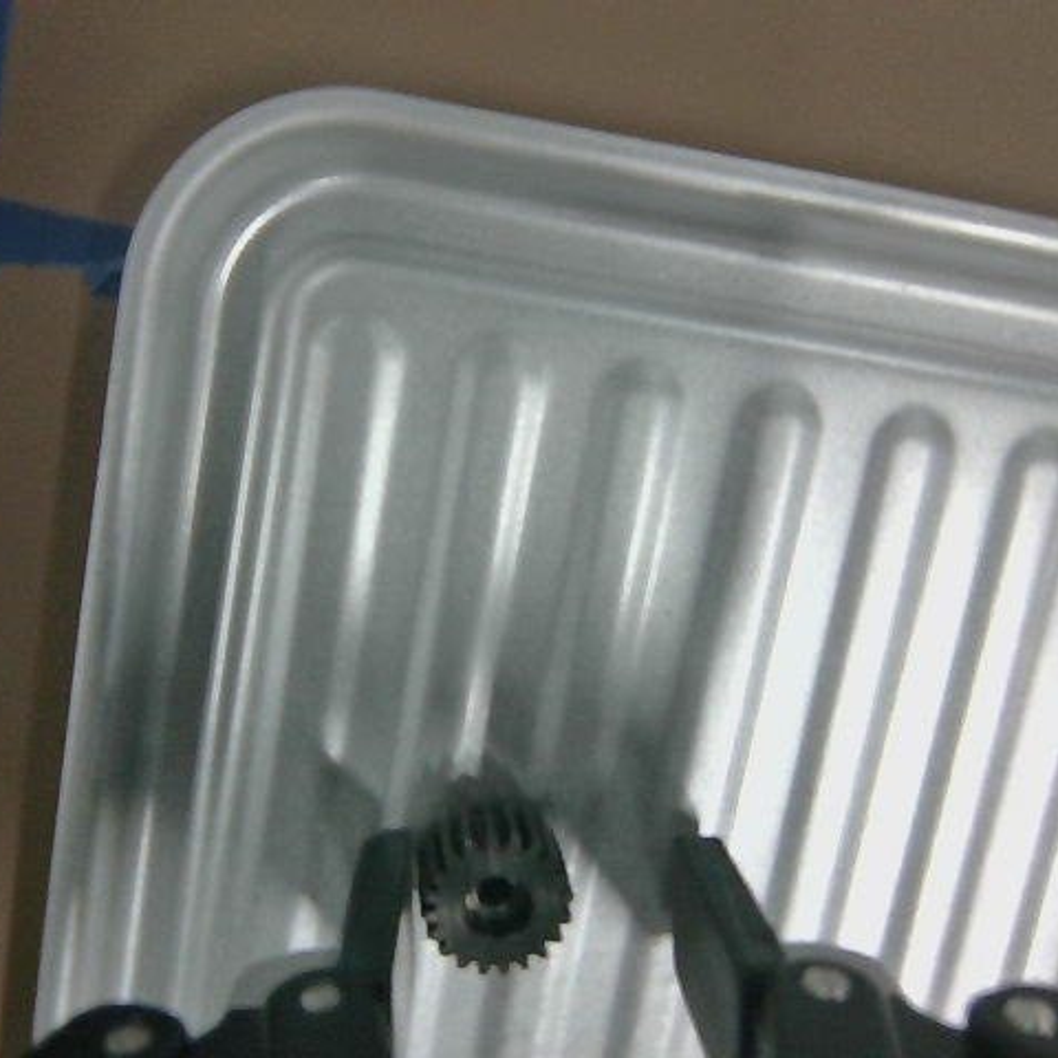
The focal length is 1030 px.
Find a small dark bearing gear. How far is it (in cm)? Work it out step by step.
Pixel: (492, 880)
Opposite edges: (466, 780), (512, 964)
Span in pixels = √((512 - 466)² + (964 - 780)²) = 190 px
Physical span ≈ 2.6 cm
Distance from the camera = focal length × physical span / span in pixels = 1030 × 2.6 / 190 = 14.1 cm
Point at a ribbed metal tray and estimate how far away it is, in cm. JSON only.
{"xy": [664, 479], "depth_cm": 14.6}
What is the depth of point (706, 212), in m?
0.14
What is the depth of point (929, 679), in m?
0.15
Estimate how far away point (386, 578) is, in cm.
14.6
